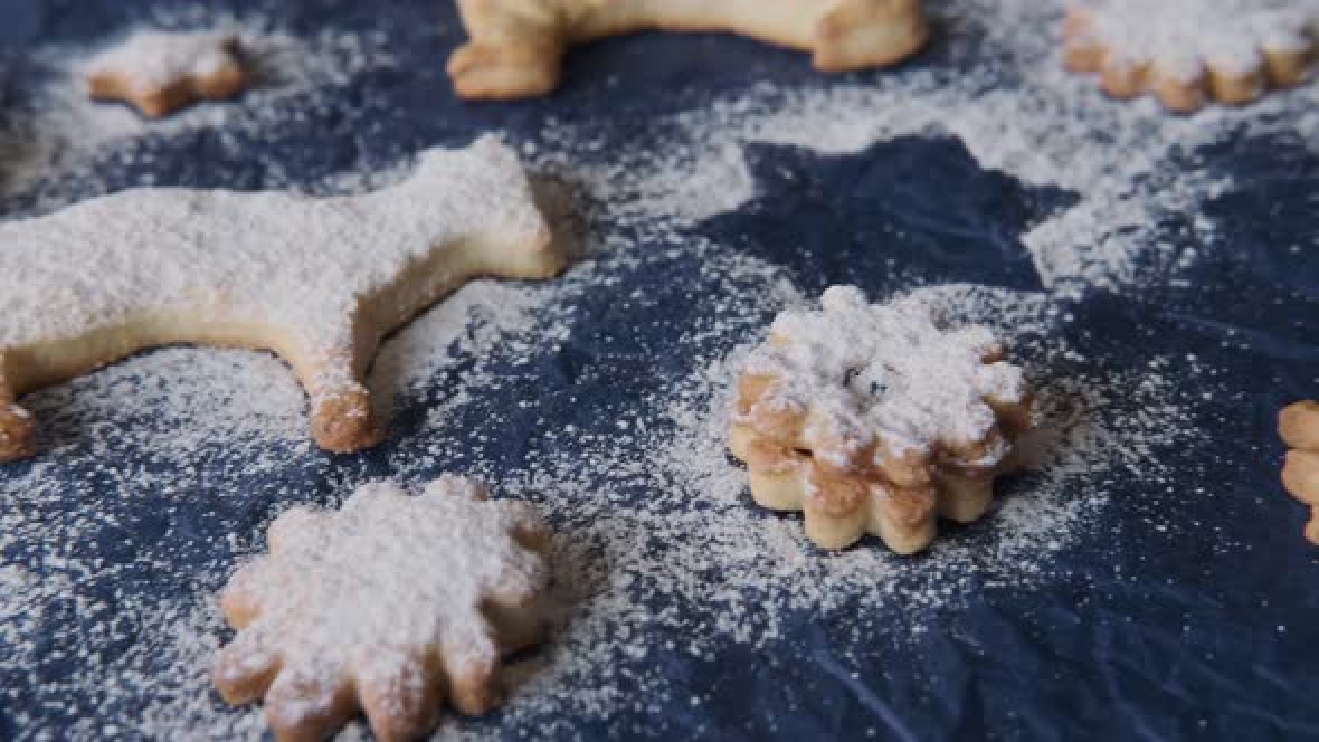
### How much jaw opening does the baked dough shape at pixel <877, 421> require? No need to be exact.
Roughly 0.04 m

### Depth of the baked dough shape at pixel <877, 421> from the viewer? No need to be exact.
Roughly 0.32 m

